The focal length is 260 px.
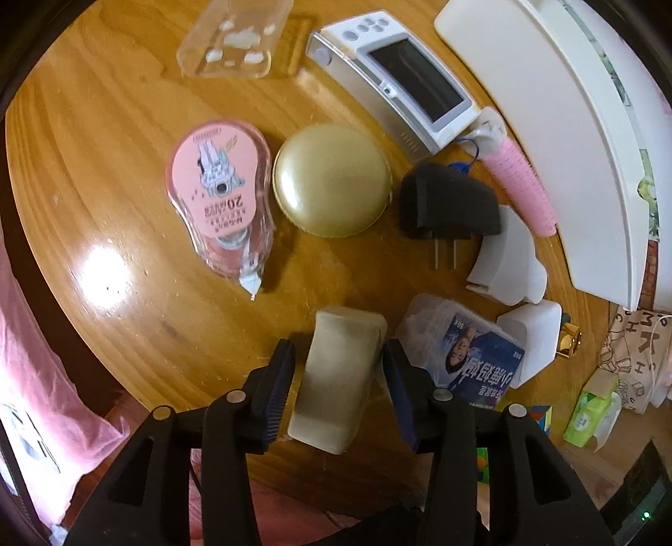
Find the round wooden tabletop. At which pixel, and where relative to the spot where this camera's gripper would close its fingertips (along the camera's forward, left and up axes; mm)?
[126, 177], offset (-48, 98, 83)

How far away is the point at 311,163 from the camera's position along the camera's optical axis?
0.296ft

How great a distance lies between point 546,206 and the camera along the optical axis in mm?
124

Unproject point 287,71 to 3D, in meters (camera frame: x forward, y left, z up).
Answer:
(0.095, 0.024, 0.104)

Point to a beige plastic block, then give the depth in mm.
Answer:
[339,378], 100 mm

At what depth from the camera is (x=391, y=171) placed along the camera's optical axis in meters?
0.12

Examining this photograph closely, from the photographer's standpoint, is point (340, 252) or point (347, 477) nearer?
point (340, 252)

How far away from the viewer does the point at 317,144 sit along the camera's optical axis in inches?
3.52

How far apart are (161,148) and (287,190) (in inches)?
2.64

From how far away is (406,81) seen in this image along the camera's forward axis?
0.284ft

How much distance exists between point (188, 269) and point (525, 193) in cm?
18.5

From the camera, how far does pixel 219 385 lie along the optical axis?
0.11 metres

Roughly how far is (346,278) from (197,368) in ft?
0.27

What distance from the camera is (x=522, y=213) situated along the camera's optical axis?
0.437 ft

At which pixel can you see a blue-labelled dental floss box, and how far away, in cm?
(466,357), 11.9 cm

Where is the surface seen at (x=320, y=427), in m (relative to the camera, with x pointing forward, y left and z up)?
(0.100, 0.007, -0.064)

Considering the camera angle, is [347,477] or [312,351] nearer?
[312,351]

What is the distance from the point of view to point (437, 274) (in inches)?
5.15

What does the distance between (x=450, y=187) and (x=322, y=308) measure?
0.08 m
